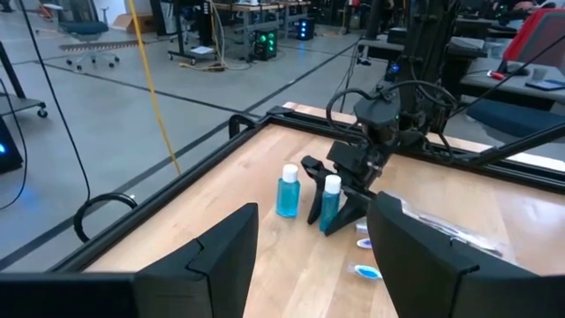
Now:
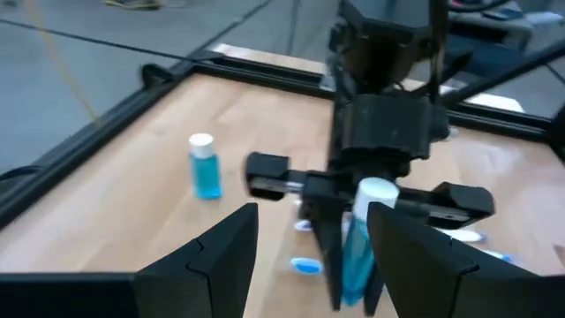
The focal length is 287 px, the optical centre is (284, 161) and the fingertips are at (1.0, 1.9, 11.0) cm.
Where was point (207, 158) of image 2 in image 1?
[292, 183]
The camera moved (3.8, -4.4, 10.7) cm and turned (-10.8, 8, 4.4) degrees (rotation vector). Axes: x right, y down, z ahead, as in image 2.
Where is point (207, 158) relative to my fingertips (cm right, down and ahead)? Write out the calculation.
Same point in image 1: (292, 183)
Lens distortion: small
Corrected for the turn = (292, 183) rotated by (10.8, -8, -4.4) degrees = (251, 130)
Shift in x = 251 - 207 = 44 px
Pixels from centre = 251 - 284 = -33 px
Depth = (focal length × move right - pixels from centre × move ahead) / shift = (287 × 3.8 - (-33) × 10.7) / 44 = (1090.6 - (-353.1)) / 44 = 1443.7 / 44 = 32.8 cm
Right of the camera = (x - centre x) × depth / focal length = (207 - 284) × 32.8 / 287 = -8.8 cm
Down from the camera = (y - centre y) × depth / focal length = (158 - 161) × 32.8 / 287 = -0.3 cm
Offset = (right, down, depth) - fingertips = (-8.8, -0.3, 32.8) - (1.0, 1.9, 11.0) = (-9.8, -2.2, 21.8) cm
Would the fingertips close on that exact spot? no
